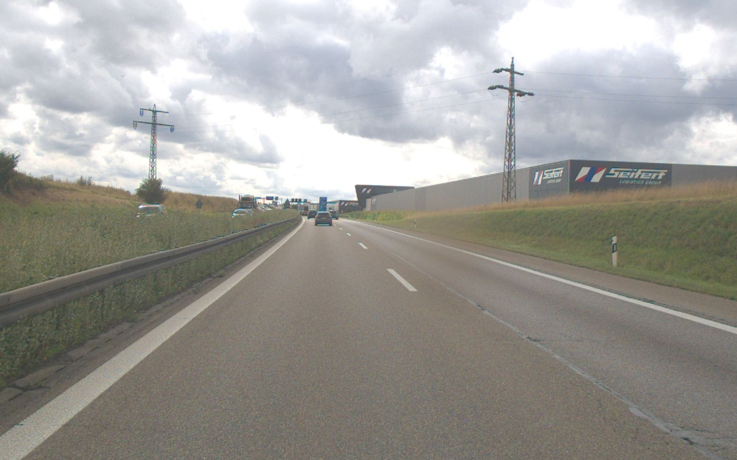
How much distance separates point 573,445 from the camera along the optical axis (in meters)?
5.52

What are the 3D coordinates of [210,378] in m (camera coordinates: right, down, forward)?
(-1.44, 1.29, 7.45)

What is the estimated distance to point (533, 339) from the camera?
1011 centimetres

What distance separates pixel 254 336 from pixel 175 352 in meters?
1.38

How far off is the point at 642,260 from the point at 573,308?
45.7 feet

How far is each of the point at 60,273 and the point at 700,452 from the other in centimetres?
692

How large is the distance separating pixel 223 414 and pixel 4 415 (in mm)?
1653

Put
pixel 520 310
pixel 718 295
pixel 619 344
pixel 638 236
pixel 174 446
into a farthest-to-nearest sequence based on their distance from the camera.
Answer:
pixel 638 236 → pixel 718 295 → pixel 520 310 → pixel 619 344 → pixel 174 446

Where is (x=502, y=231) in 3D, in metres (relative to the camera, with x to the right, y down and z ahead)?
(8.04, 0.04, 49.14)

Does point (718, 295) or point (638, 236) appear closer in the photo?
point (718, 295)

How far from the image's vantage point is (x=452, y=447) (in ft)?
17.8

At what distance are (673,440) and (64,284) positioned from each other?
5938 mm

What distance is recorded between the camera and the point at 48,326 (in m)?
8.07

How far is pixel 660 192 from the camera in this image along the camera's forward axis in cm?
3520

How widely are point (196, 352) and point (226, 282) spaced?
885cm

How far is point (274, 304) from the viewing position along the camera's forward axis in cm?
1338

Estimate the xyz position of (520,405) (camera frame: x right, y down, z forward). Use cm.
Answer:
(121, 134, 659)

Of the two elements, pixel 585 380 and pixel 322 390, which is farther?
pixel 585 380

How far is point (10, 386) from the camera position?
684 cm

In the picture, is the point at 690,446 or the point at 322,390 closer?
the point at 690,446

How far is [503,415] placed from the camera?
6.25 metres

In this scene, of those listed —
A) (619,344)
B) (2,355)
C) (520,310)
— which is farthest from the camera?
(520,310)

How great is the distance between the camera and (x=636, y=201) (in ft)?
111
